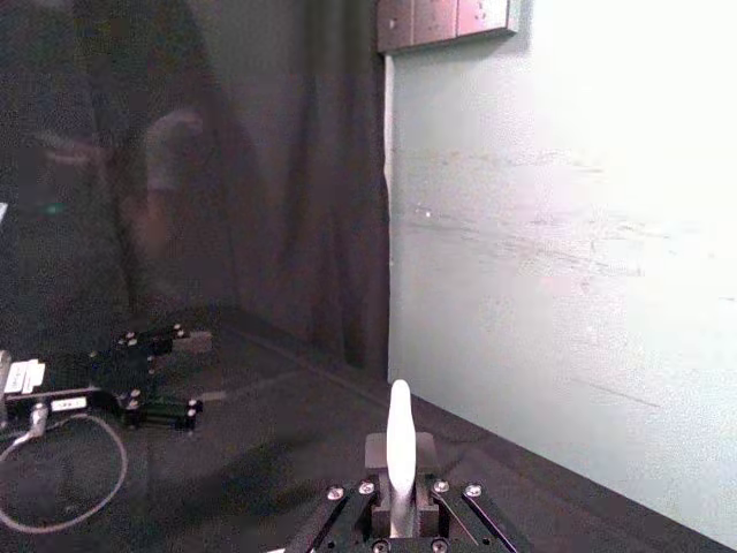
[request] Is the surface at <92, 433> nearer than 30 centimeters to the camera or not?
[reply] No.
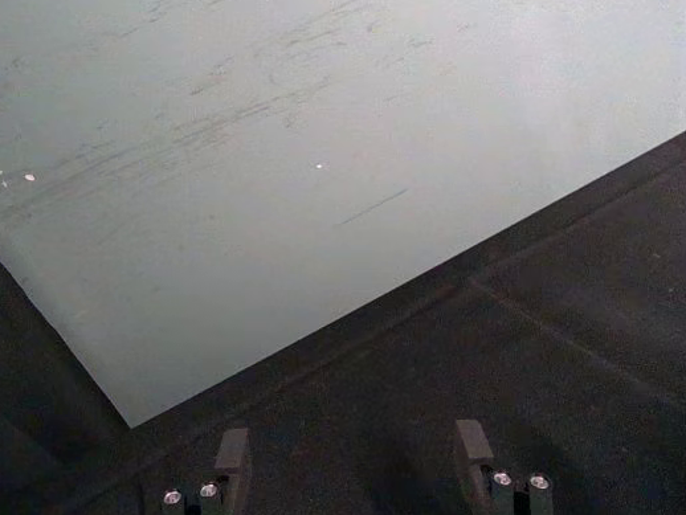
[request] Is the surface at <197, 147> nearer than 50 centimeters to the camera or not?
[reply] No.
